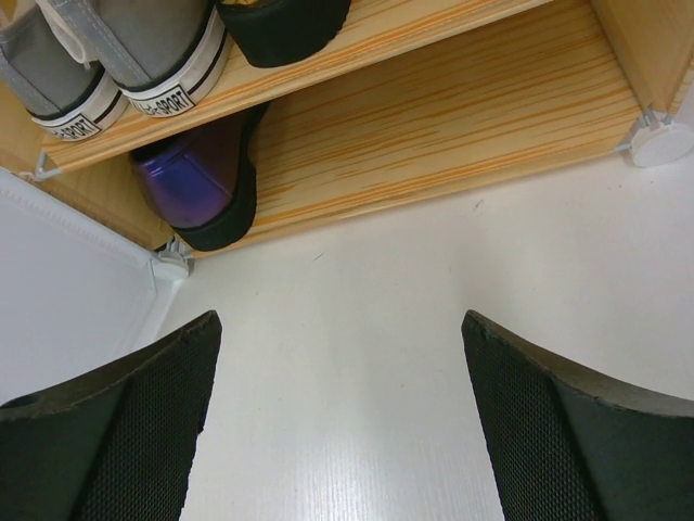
Q1. How far apart sideways are the gripper tips and the glossy purple dress shoe @ x=196, y=174, and in what direction? In cm, please. Leave out the unit. Positive means left.
A1. 10.8

Q2. The glossy purple dress shoe @ x=196, y=174: still ahead of the fingertips after they advance 34 centimeters in the direction they face? Answer yes or no.
A2. No.

